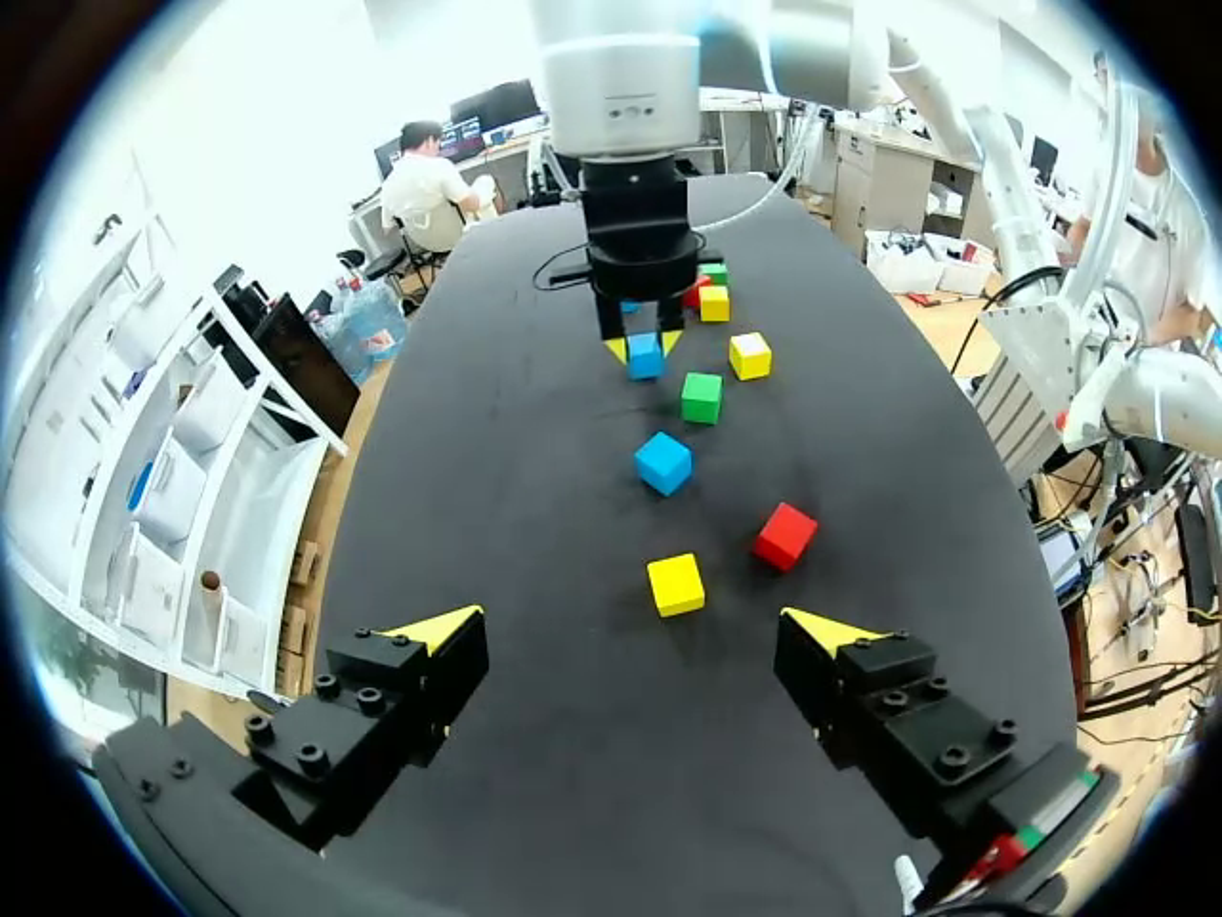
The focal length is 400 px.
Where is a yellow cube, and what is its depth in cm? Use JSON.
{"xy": [676, 583], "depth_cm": 24.2}
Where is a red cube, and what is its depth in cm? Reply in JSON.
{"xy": [783, 537], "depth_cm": 24.6}
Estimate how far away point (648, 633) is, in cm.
25.5
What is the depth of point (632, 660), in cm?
24.6
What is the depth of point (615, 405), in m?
0.37
